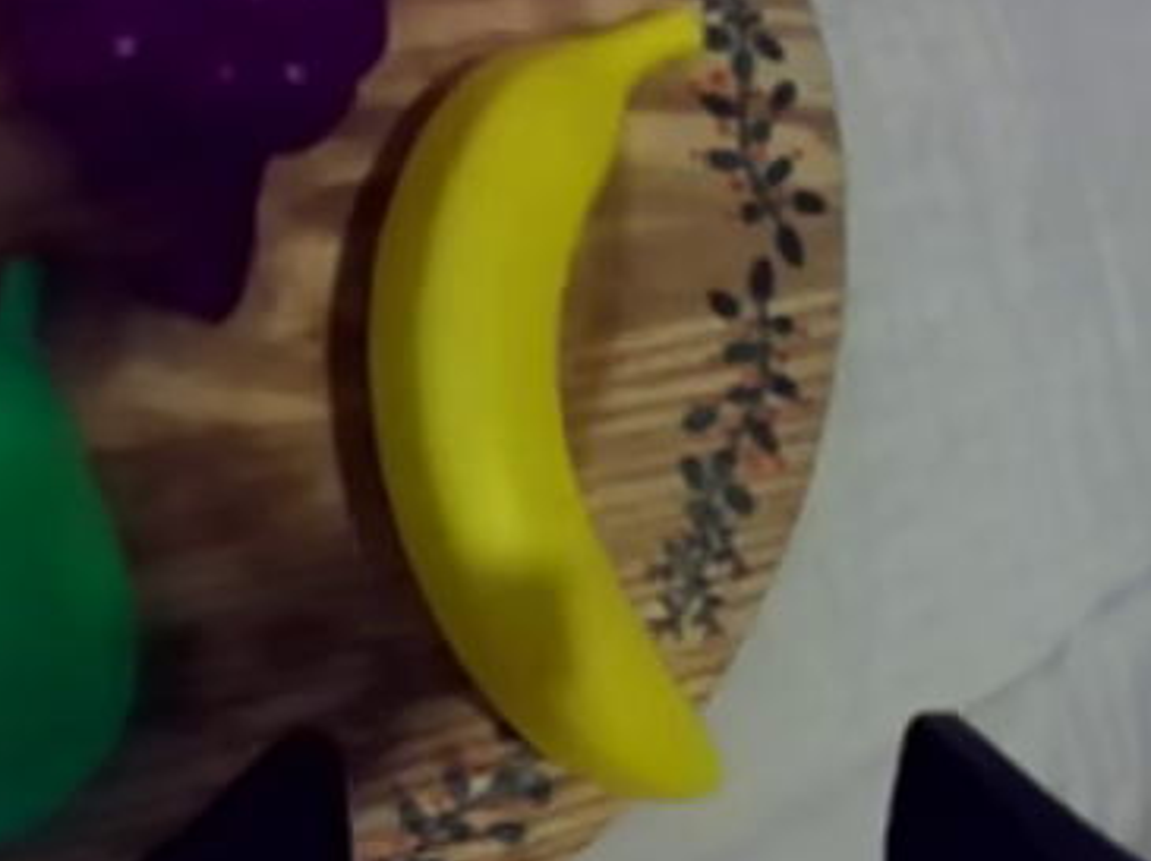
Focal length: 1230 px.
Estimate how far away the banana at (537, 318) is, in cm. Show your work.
Real size ≈ 13.7 cm
Edges: (532, 45), (547, 751)
Size in the image = √((547 − 532)² + (751 − 45)²) = 706 px
Depth = focal length × real size / size in the image = 1230 × 13.7 / 706 = 23.9 cm
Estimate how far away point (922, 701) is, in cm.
30.5
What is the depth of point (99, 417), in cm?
22.0
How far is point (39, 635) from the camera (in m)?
0.172
